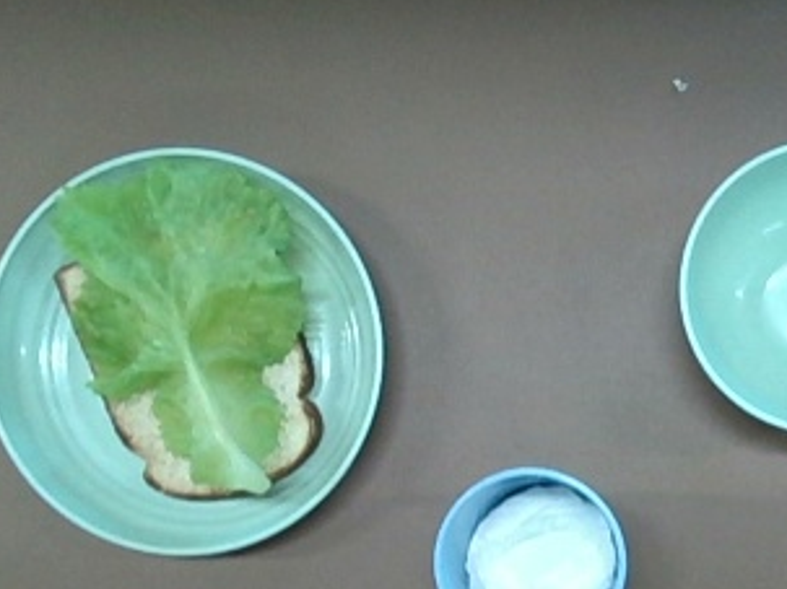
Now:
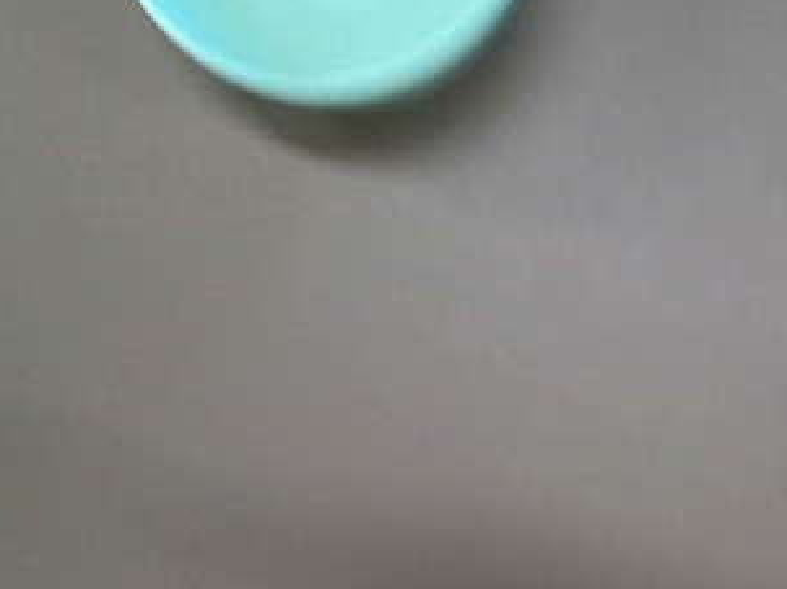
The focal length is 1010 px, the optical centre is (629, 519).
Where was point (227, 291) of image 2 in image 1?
out of view
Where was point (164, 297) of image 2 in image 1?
out of view
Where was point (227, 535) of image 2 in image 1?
out of view
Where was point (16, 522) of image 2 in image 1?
out of view
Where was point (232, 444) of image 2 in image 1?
out of view
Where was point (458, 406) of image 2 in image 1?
out of view
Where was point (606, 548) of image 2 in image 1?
out of view
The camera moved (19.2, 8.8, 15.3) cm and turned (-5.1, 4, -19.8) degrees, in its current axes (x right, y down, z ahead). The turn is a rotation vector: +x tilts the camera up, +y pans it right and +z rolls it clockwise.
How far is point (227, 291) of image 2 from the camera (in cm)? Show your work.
Match in image 1: out of view, so can't triangulate
Estimated depth ≈ 37.1 cm
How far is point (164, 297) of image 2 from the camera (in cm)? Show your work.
Match in image 1: out of view, so can't triangulate
Estimated depth ≈ 37.1 cm
